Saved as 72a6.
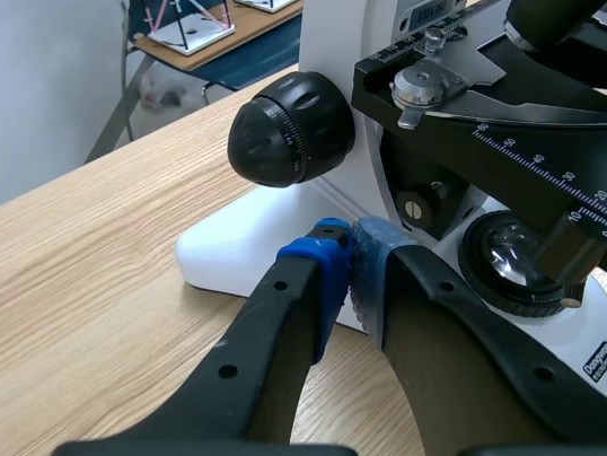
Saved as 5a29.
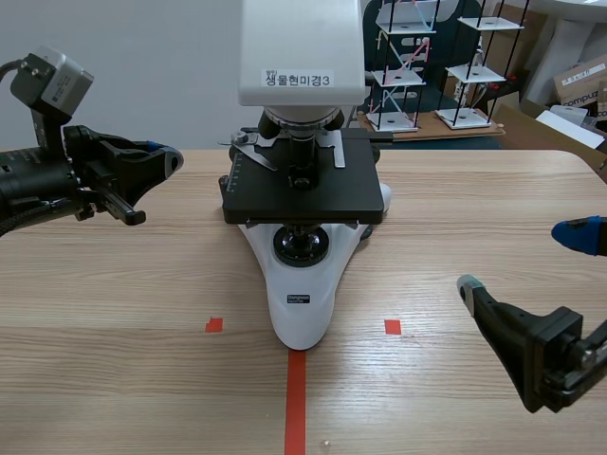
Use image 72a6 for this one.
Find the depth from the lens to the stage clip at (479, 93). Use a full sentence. The scene depth at the stage clip at (479, 93) is 15.0 centimetres.
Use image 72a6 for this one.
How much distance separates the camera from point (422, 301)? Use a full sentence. Looking through the camera, point (422, 301) is about 9.2 centimetres away.
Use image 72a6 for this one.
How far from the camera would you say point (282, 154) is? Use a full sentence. Point (282, 154) has a depth from the camera of 21.3 centimetres.
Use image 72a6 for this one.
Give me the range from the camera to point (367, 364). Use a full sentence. Looking through the camera, point (367, 364) is about 28.3 centimetres away.
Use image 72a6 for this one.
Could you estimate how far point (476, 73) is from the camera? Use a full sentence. Measured from the camera, point (476, 73) is 15.7 centimetres away.
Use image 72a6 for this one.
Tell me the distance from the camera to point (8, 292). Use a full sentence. The distance between the lens and point (8, 292) is 31.9 centimetres.
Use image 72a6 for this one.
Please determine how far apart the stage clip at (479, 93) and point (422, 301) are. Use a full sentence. Measured point to point, the stage clip at (479, 93) and point (422, 301) are 9.2 centimetres apart.
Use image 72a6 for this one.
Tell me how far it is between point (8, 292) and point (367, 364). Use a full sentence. As the crow flies, point (8, 292) to point (367, 364) is 25.9 centimetres.
